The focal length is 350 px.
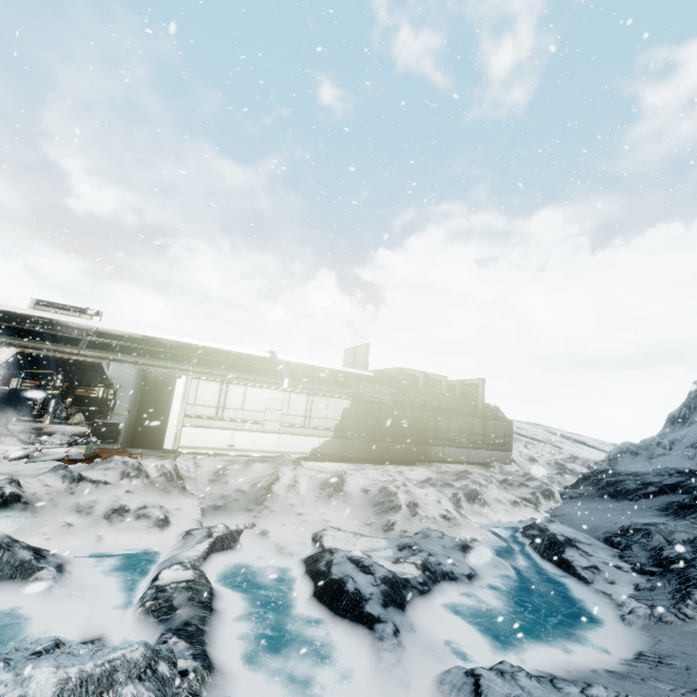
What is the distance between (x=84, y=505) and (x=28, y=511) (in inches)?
35.4

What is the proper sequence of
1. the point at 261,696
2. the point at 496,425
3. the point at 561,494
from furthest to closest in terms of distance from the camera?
the point at 496,425 > the point at 561,494 > the point at 261,696

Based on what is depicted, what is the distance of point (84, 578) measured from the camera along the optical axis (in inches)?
225

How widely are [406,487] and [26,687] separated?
984 cm

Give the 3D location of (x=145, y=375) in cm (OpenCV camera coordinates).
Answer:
(-722, 95, 1238)

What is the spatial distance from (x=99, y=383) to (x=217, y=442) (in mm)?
9986

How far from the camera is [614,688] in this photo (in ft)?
13.8

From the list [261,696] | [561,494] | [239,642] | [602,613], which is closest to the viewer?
[261,696]

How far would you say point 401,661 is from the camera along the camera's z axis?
453cm

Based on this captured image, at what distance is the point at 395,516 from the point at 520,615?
152 inches

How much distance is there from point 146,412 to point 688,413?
39.3 metres

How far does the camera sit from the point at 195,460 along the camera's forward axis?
12375 mm

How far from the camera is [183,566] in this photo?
5781mm

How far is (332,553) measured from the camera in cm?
694

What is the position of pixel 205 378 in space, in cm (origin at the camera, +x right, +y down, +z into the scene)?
(-541, 113, 1316)

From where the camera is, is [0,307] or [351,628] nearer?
[351,628]

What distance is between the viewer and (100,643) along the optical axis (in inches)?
164

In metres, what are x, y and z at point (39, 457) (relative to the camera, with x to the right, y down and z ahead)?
(-8.31, 2.94, 9.38)

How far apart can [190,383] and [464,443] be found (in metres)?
14.2

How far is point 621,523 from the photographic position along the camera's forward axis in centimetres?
1185

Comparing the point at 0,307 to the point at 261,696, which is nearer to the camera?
the point at 261,696

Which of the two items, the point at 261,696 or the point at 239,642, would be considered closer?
the point at 261,696

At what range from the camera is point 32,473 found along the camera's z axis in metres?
8.68
